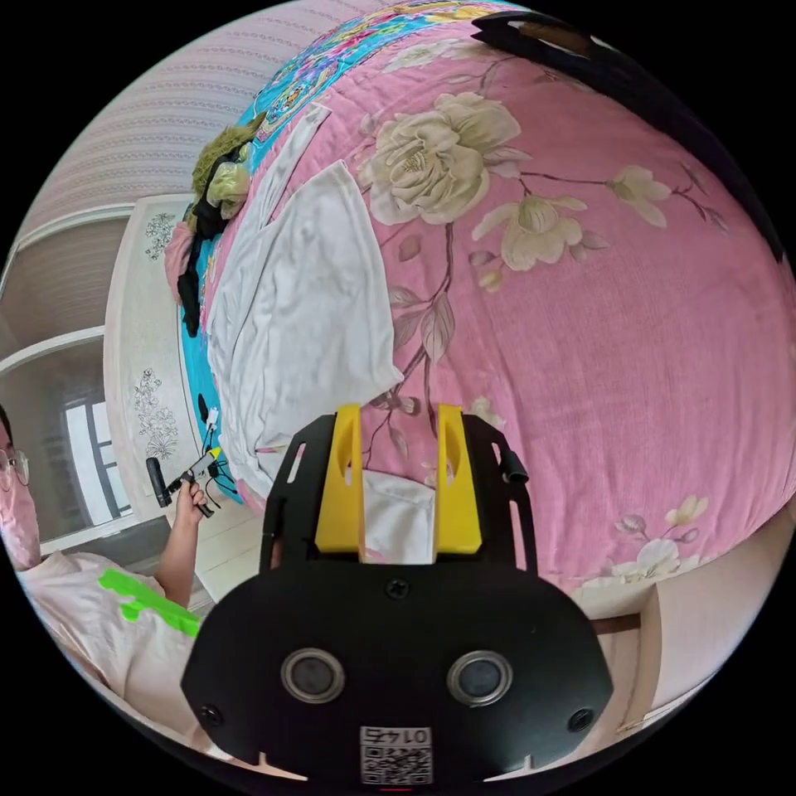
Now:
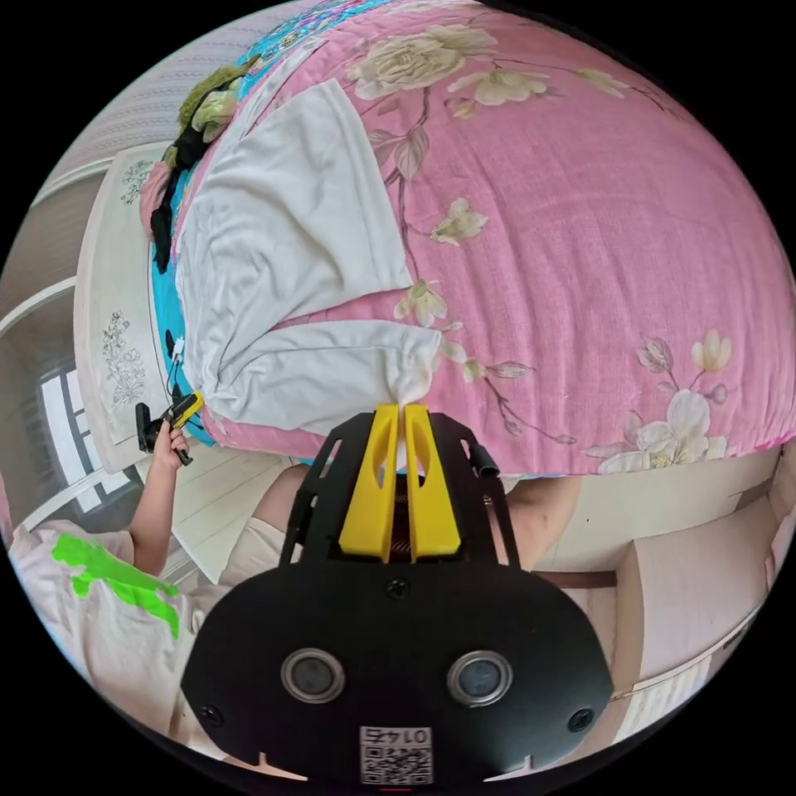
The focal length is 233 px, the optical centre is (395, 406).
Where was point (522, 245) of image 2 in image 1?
[532, 448]
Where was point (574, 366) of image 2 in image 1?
[562, 534]
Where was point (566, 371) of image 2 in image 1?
[556, 536]
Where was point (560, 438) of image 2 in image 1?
[551, 571]
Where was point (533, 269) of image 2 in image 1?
[538, 469]
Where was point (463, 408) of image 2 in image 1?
hidden
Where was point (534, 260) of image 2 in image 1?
[540, 462]
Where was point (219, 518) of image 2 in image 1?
[244, 570]
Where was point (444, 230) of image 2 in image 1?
hidden
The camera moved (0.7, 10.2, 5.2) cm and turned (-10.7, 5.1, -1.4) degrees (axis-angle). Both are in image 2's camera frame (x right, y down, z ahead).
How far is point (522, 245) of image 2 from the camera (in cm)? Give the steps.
Same point in image 1: (532, 448)
Lens distortion: too large to triangulate
Depth by eye ≈ 10.9 cm
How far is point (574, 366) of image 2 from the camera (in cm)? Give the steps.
Same point in image 1: (562, 534)
Lens distortion: too large to triangulate
Depth by eye ≈ 12.0 cm
